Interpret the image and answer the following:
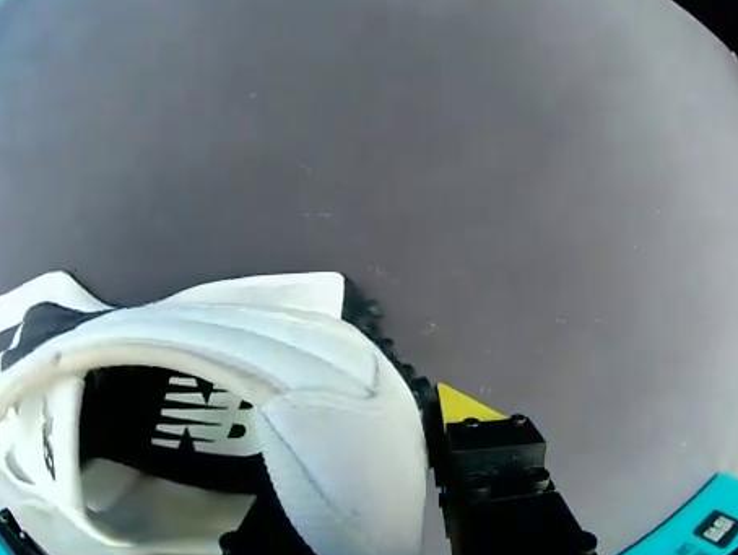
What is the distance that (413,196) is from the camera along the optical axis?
0.525 ft

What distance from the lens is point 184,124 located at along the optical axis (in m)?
0.14

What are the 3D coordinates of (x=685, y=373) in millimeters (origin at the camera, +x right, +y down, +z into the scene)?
(263, 90, 191)

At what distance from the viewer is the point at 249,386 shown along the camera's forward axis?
70 mm

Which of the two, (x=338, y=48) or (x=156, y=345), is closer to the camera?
(x=156, y=345)

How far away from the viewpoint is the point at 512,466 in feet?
0.23

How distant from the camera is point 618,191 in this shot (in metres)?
0.18

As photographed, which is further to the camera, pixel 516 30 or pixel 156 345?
pixel 516 30

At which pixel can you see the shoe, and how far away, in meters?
(220,360), 0.069 meters

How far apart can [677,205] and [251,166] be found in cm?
30.1

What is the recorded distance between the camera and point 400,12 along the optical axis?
6.18 inches

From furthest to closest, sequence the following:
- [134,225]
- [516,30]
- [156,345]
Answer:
[516,30], [134,225], [156,345]

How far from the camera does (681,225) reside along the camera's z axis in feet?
0.61

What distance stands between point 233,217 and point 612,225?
0.715ft

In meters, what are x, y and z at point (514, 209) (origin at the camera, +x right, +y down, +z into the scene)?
(0.076, -0.036, 0.167)

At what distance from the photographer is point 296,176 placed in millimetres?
153

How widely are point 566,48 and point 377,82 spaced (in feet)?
0.48

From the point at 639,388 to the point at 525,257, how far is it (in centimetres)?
14.6
